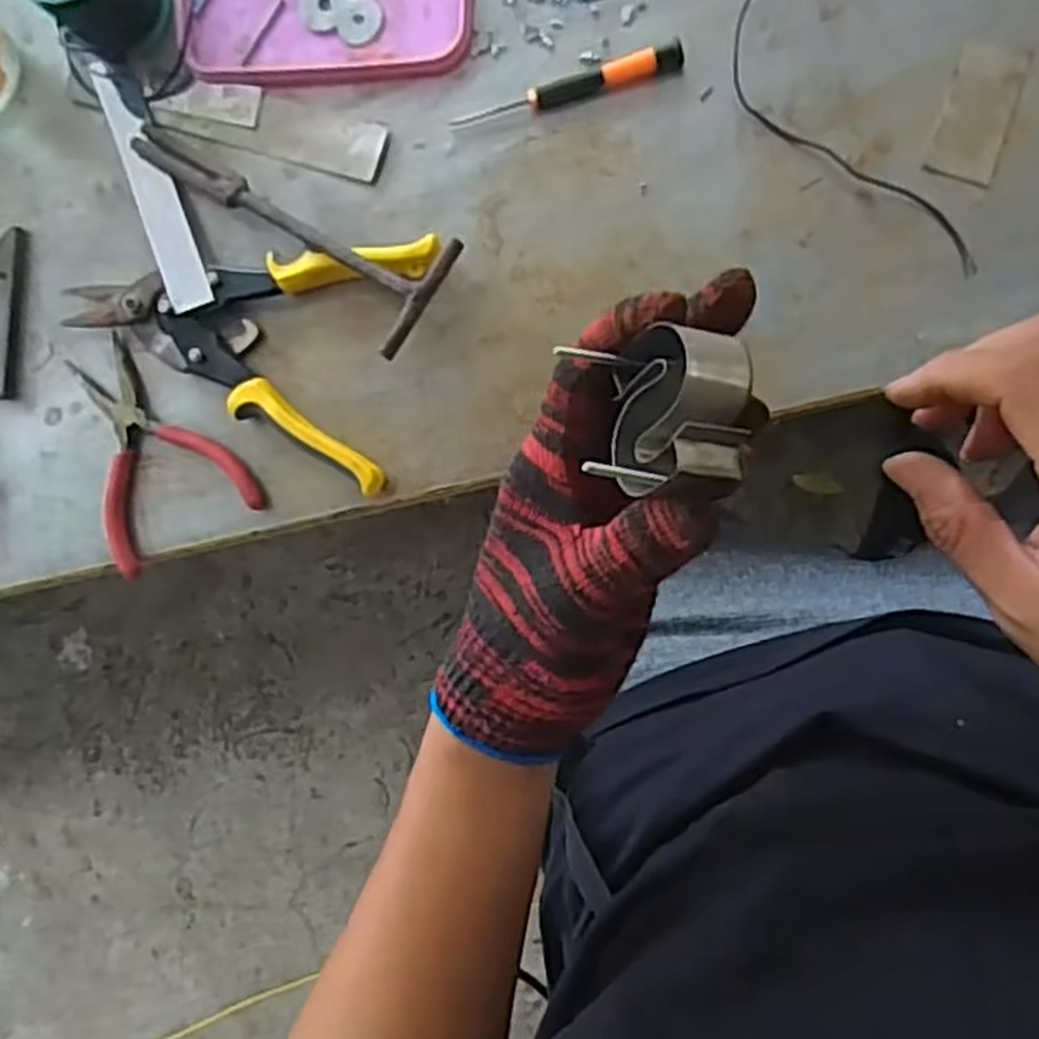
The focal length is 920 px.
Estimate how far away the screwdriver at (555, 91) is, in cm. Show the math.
Edge pixels: (452, 125), (684, 54)
Actual span parallel to the image plane: about 14.7 cm
Span in the image = sqrt((684 - 452)^2 + (125 - 54)^2) = 243 px
Depth = focal length * actual span / span in the image = 920 * 14.7 / 243 = 55.7 cm
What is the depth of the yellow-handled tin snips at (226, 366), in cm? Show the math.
Edge pixels: (64, 321), (439, 242)
Actual span parallel to the image plane: about 23.7 cm
Span in the image = sqrt((439 - 64)^2 + (321 - 242)^2) = 383 px
Depth = focal length * actual span / span in the image = 920 * 23.7 / 383 = 56.9 cm
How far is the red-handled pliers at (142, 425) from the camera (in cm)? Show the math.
Edge pixels: (114, 332), (134, 578)
Actual span parallel to the image plane: about 15.6 cm
Span in the image = sqrt((134 - 114)^2 + (578 - 332)^2) = 247 px
Depth = focal length * actual span / span in the image = 920 * 15.6 / 247 = 58.1 cm
